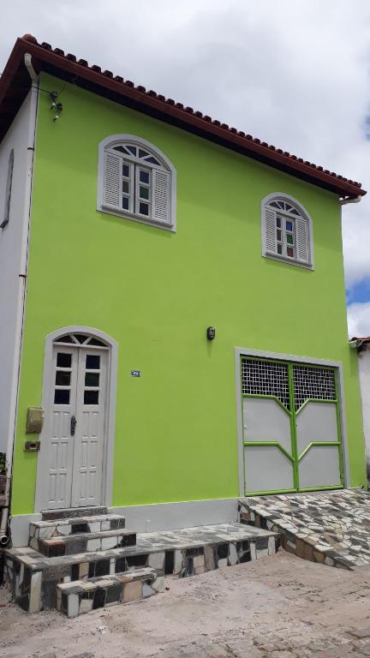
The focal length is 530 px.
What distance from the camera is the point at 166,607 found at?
537 cm

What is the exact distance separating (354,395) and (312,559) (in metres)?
4.40

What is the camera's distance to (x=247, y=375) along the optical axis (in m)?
9.12

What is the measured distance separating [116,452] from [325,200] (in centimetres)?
709

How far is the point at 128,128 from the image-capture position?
841 centimetres

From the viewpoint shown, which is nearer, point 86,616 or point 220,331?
point 86,616

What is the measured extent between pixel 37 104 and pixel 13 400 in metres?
4.20

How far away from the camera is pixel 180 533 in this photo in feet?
24.2

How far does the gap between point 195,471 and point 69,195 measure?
14.8 feet

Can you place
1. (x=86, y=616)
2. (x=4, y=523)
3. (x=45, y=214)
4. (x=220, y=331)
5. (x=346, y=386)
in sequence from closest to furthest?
(x=86, y=616) < (x=4, y=523) < (x=45, y=214) < (x=220, y=331) < (x=346, y=386)

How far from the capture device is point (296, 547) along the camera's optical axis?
23.7ft

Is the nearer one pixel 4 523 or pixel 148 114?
pixel 4 523

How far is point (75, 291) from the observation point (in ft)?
24.3

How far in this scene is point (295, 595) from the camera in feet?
19.0

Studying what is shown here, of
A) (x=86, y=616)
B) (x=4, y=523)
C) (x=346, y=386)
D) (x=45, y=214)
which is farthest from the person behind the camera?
(x=346, y=386)

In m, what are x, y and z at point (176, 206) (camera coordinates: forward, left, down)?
(8.74, 0.14, -2.03)

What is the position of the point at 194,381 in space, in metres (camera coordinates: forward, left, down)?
(8.33, -0.16, 0.83)

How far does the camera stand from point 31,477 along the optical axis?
21.5 ft

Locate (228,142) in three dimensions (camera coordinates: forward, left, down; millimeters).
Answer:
(9555, -785, -3380)

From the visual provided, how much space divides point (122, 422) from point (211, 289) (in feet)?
9.11

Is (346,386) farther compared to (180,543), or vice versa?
(346,386)

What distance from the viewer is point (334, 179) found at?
35.5ft

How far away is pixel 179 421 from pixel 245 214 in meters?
4.07
